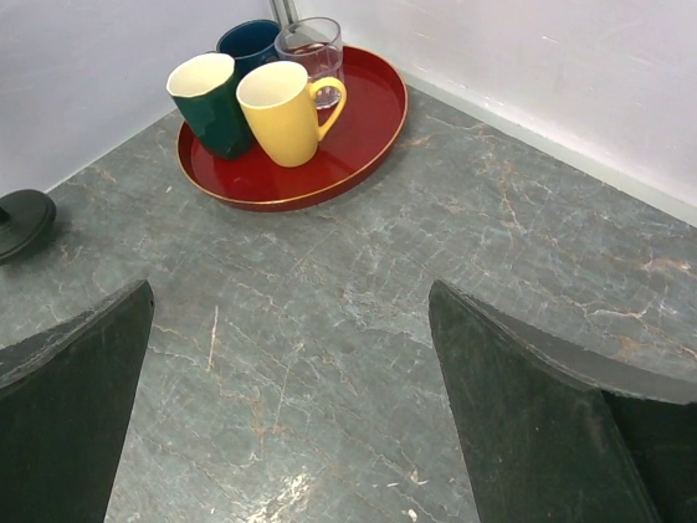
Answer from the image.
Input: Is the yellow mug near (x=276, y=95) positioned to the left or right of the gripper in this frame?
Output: left
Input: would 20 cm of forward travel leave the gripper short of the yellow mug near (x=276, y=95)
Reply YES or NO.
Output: YES.
